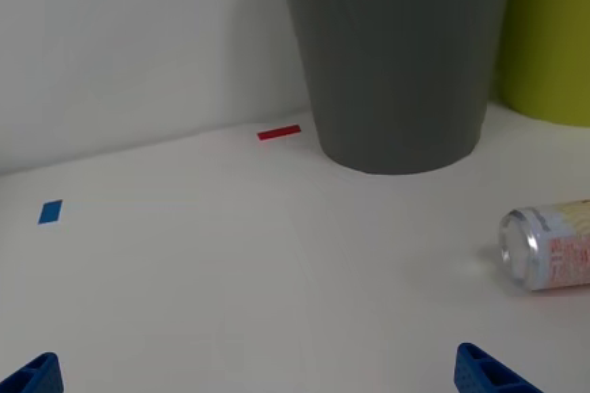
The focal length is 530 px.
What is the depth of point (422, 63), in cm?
40.8
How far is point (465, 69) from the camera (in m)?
0.423
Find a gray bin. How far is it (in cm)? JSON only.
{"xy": [399, 21], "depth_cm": 38.6}
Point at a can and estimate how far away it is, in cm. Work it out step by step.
Location: (555, 244)
Endpoints: (541, 206), (552, 289)
Size in the image = √((552 - 541)² + (289 - 206)²) = 84 px
True size ≈ 5.2 cm
Depth = focal length · true size / size in the image = 530 · 5.2 / 84 = 32.8 cm
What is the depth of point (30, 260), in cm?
45.7
